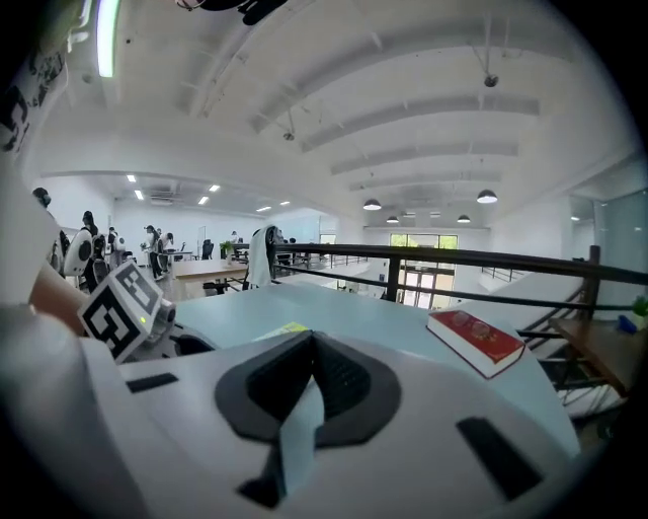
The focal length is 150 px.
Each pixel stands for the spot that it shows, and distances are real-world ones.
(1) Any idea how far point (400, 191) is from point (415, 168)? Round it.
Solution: 4 ft
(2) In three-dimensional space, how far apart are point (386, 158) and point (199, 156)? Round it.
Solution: 15 ft
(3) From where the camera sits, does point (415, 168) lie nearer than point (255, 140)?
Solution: No
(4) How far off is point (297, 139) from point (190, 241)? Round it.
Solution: 16 ft
